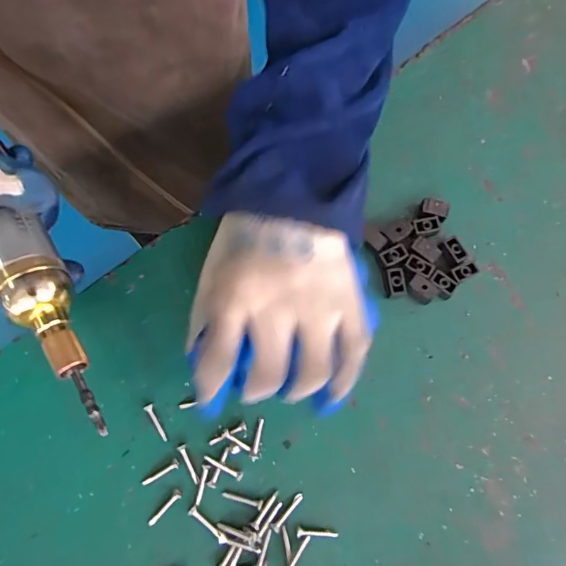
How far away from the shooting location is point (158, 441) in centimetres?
28.1

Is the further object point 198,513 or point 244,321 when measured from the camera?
point 198,513

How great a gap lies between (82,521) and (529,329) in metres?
0.310

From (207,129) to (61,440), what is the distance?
39.7cm

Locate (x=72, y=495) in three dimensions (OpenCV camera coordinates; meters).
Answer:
(-0.126, 0.127, 0.273)

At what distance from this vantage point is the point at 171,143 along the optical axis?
0.567m

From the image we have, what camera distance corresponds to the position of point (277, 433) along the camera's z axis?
286mm

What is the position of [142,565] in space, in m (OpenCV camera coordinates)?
(-0.081, 0.163, 0.263)

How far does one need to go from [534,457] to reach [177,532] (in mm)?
223

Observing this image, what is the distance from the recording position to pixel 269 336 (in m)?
0.221

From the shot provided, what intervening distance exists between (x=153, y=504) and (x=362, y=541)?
0.127 meters

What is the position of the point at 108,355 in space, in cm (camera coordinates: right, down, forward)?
(-11.2, 4.7, 29.3)

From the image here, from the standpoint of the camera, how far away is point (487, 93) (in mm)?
357

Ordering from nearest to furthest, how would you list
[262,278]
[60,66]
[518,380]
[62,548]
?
[262,278] → [62,548] → [518,380] → [60,66]

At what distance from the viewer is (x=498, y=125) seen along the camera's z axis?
347mm

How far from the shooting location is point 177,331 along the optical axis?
0.992 ft

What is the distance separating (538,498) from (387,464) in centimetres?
9.3

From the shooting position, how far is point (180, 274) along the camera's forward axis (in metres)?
0.312

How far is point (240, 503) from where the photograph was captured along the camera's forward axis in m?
0.273

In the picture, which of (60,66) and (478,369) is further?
(60,66)

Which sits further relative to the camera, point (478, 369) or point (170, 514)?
point (478, 369)

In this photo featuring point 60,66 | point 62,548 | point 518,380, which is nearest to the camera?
point 62,548

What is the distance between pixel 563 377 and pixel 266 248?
0.222 metres
